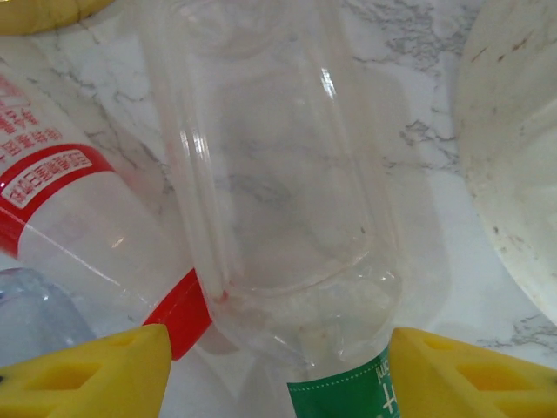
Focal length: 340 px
> The red-labelled bottle located at (70, 200) vs. the green label located at (344, 392) — which is nearer the gripper?
The green label
